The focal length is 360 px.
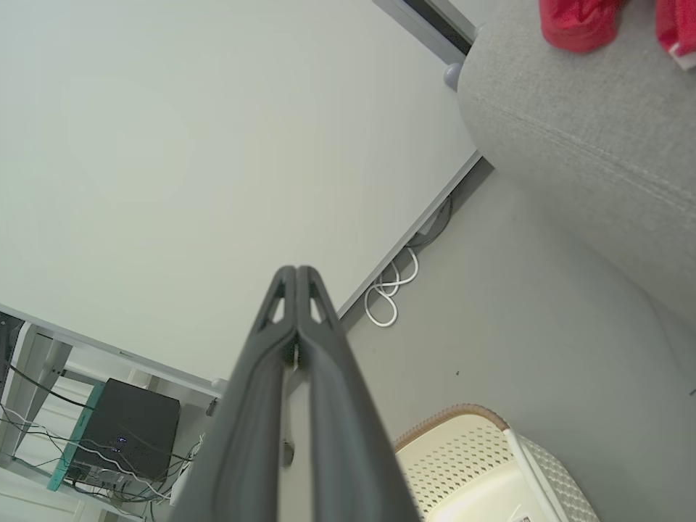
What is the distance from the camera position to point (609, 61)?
8.99 inches

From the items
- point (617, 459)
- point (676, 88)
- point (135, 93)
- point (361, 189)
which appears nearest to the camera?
point (676, 88)

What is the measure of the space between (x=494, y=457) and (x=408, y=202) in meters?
0.49

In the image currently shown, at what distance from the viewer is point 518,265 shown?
2.142ft

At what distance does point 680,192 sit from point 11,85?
2.776ft

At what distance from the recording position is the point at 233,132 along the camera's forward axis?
635mm

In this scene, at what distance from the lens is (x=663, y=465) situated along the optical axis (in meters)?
0.39

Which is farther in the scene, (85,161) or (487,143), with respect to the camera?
(85,161)

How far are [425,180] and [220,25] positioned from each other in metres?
0.48

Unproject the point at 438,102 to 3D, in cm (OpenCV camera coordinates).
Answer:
(16.9, -30.1, 69.1)

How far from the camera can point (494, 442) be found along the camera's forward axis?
1.537 ft

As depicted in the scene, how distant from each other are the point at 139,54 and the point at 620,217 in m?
0.67

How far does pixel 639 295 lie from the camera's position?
485 mm

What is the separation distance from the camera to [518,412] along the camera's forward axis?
0.54 m

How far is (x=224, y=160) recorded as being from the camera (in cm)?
65.9

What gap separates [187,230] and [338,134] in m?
0.37

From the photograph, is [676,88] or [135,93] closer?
[676,88]

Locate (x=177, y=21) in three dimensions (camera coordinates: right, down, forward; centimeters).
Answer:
(-27.4, -38.9, 52.6)

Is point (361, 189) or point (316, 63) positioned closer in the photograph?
point (316, 63)

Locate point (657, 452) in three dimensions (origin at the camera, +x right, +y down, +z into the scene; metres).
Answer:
(0.330, 0.205, 0.401)

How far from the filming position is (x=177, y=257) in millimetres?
744

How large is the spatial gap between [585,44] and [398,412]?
2.138ft

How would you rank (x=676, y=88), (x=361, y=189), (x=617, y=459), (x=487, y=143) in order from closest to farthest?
1. (x=676, y=88)
2. (x=487, y=143)
3. (x=617, y=459)
4. (x=361, y=189)
